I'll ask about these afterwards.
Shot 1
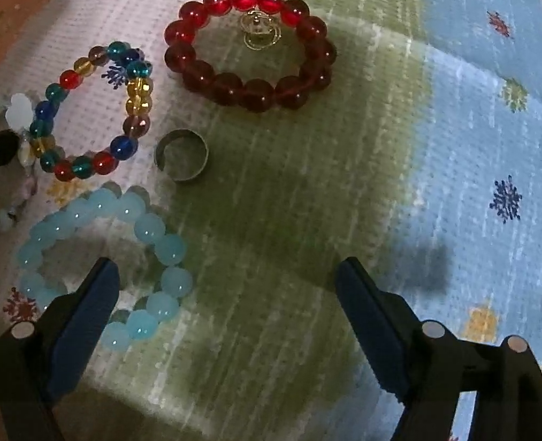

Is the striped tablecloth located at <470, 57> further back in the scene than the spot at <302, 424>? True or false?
True

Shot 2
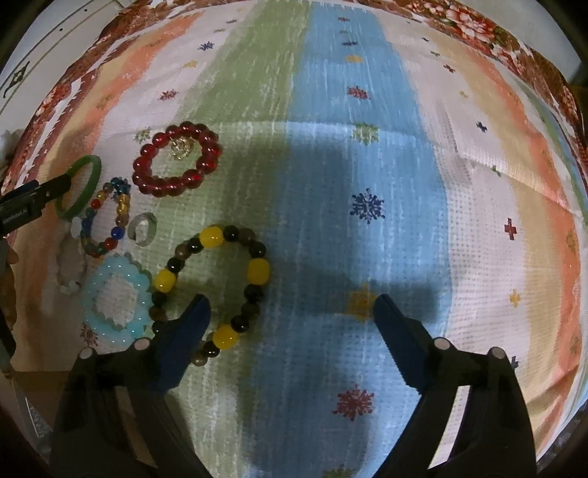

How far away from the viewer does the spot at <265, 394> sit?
Approx. 10 cm

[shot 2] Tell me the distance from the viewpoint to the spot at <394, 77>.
Approx. 17 cm

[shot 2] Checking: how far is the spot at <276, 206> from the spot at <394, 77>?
Approx. 19 cm

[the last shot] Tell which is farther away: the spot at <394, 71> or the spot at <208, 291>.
The spot at <394, 71>

